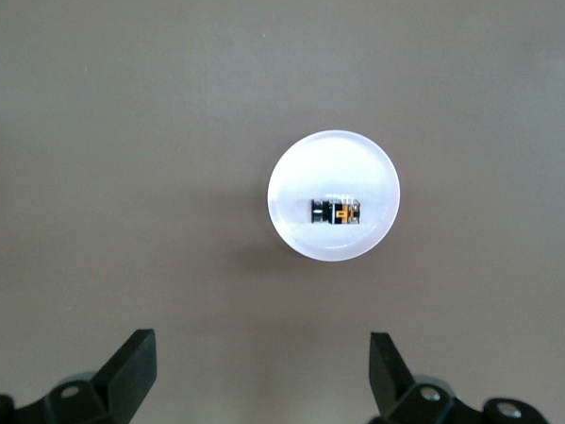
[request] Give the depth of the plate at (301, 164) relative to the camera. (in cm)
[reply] ~50.7 centimeters
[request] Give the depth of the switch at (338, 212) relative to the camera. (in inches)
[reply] ~19.4 inches
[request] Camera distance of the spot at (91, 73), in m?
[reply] ~0.487 meters
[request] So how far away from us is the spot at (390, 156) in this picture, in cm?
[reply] ~51.3 centimeters
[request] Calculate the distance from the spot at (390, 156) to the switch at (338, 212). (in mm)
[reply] ~113 millimeters
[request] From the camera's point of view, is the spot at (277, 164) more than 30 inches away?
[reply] no
